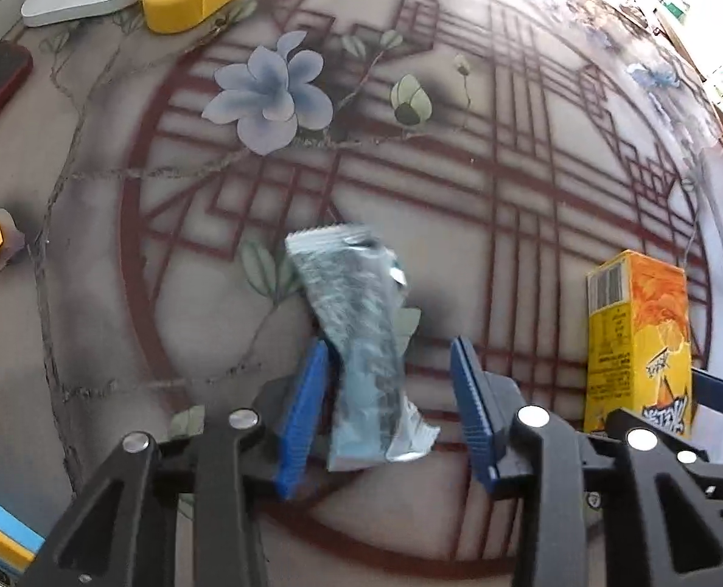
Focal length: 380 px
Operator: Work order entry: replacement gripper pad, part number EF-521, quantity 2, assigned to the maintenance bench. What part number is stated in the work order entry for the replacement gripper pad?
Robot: EF-521
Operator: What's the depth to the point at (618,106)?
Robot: 250 mm
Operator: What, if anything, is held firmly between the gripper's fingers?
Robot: Nothing appears firmly held
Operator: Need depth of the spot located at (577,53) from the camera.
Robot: 259 mm
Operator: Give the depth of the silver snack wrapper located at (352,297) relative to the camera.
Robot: 133 mm
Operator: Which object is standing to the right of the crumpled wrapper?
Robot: A small drink carton is standing to the right of the crumpled wrapper.
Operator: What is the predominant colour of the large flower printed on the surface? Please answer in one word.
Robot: Blue
